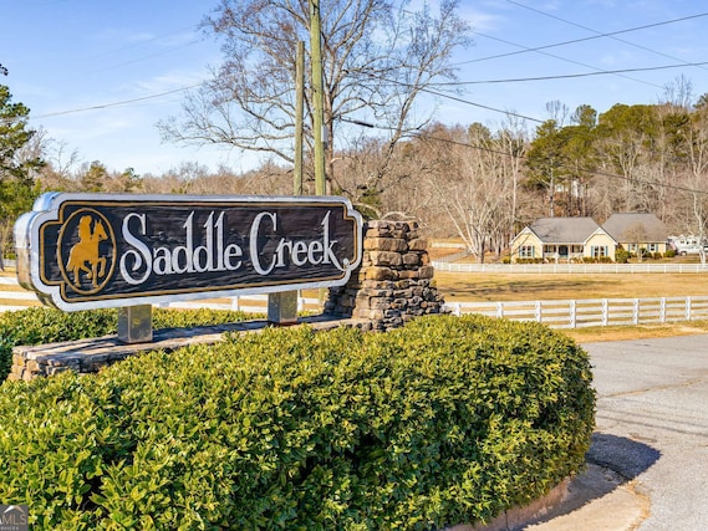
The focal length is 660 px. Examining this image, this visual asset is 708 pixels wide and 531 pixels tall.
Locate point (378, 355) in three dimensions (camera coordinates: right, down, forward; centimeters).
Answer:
(18, 65, 478)

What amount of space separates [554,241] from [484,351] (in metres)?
60.7

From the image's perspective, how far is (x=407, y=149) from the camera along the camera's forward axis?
30.2 m

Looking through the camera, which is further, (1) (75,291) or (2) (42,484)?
(1) (75,291)

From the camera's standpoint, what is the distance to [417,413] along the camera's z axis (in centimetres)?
449

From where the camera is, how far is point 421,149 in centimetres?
3152

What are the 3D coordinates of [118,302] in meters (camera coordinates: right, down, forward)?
(-1.99, 0.32, 5.53)

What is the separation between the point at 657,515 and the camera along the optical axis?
592 cm

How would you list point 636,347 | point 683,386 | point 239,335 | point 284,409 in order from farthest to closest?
point 636,347 → point 683,386 → point 239,335 → point 284,409

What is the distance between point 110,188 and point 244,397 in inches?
2056

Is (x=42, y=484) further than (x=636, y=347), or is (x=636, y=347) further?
(x=636, y=347)

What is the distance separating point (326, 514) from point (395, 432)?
0.72m

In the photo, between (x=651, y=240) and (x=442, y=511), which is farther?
(x=651, y=240)

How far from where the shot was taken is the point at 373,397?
4.34 m

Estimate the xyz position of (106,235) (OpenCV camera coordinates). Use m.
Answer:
(-2.04, -0.25, 5.39)

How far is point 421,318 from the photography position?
7.31m

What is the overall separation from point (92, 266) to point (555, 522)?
14.5 ft

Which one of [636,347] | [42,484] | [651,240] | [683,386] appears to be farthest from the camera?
[651,240]

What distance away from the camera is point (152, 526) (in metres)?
3.08

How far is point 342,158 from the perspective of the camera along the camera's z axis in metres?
20.3

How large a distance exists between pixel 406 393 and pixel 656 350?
47.0ft

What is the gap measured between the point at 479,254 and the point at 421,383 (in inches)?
2100

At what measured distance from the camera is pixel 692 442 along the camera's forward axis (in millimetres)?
8279
